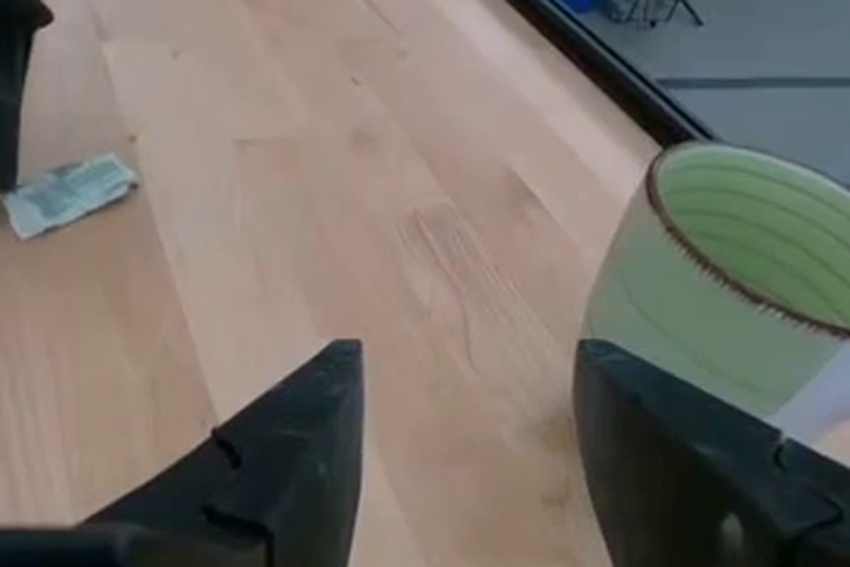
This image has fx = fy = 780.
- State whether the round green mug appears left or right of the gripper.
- right
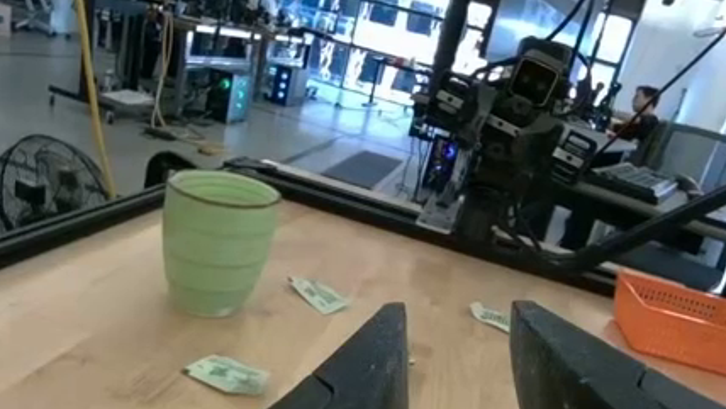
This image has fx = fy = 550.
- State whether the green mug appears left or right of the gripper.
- left
